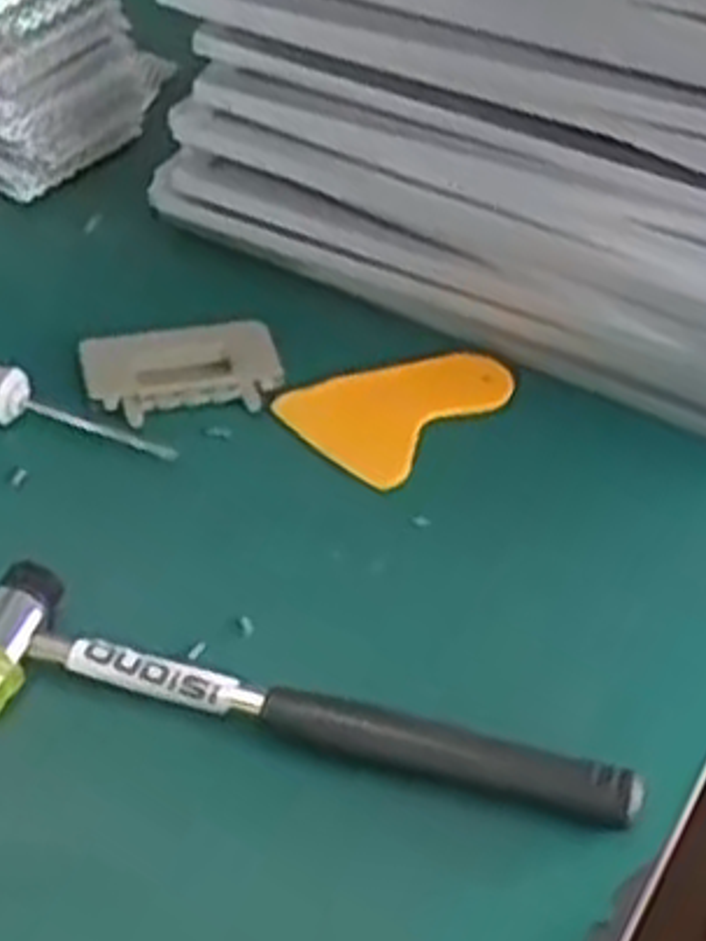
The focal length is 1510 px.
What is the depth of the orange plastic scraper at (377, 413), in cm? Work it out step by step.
Edges: (282, 425), (515, 378)
Physical size ≈ 10.6 cm
Apparent size = √((515 - 282)² + (425 - 378)²) = 238 px
Depth = focal length · physical size / apparent size = 1510 · 10.6 / 238 = 67.3 cm
